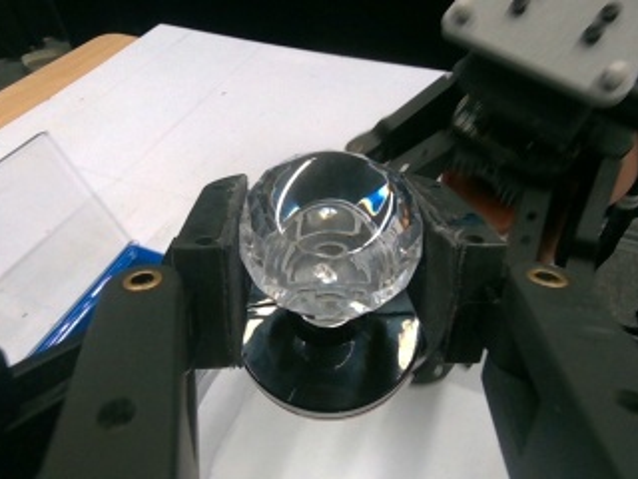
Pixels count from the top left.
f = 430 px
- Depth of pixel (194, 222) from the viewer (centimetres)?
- 8.8 centimetres.
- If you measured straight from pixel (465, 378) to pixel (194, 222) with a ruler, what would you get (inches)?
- 7.8 inches.
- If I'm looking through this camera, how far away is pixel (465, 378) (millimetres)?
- 237 millimetres.
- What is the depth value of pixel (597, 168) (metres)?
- 0.157 metres.
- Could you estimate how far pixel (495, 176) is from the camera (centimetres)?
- 17.5 centimetres.
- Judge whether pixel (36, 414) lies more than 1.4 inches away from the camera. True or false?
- True.
